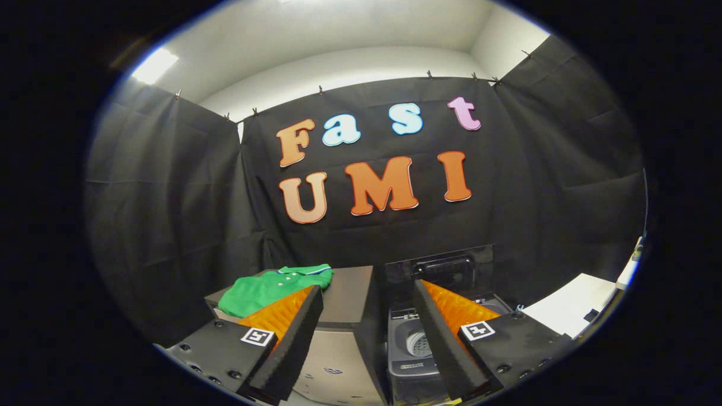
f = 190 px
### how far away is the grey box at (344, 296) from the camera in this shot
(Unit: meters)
0.399 m

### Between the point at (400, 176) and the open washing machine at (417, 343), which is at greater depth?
The point at (400, 176)

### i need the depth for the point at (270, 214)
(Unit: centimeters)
125.5 cm

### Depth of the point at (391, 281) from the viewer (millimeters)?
585 mm

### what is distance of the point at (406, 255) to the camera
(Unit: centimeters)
108.1 cm

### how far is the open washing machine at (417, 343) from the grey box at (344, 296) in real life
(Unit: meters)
0.355 m

